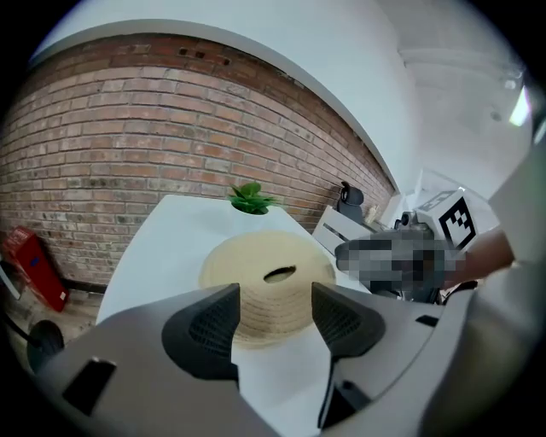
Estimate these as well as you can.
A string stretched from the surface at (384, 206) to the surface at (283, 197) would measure 2300mm.
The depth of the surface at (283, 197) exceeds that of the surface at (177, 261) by 575mm.
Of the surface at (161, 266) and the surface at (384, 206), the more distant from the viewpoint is the surface at (384, 206).
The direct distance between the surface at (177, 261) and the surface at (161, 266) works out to 36mm.
